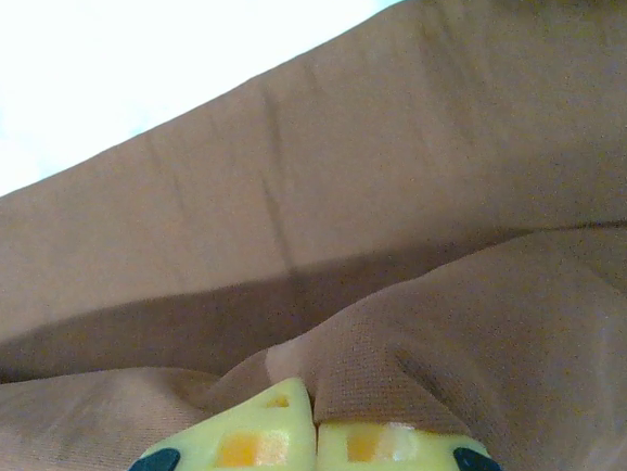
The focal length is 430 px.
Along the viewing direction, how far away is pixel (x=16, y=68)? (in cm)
26.7 centimetres.
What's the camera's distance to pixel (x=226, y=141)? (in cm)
22.1 centimetres.
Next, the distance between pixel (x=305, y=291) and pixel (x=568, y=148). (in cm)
13.3 centimetres.
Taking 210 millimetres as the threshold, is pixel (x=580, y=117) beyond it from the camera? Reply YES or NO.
NO.
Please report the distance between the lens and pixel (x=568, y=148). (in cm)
16.4 centimetres.
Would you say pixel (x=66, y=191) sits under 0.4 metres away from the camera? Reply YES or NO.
YES.
